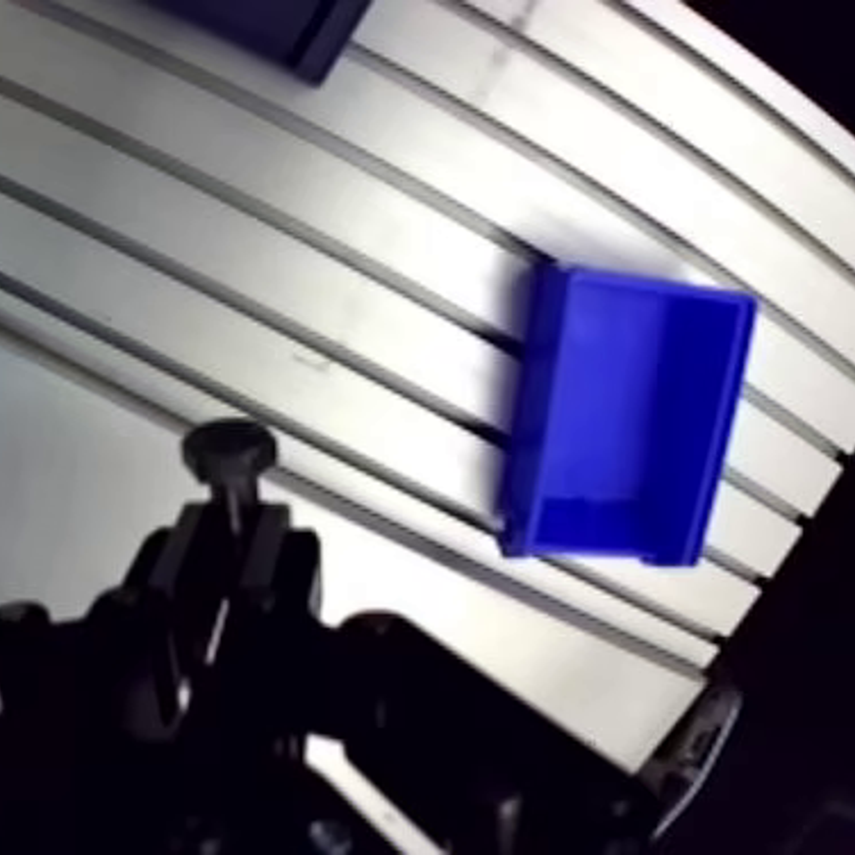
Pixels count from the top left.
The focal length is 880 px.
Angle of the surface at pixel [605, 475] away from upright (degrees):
89
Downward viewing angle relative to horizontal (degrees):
73
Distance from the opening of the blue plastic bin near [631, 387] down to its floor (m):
0.072
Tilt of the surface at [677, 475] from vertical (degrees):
6
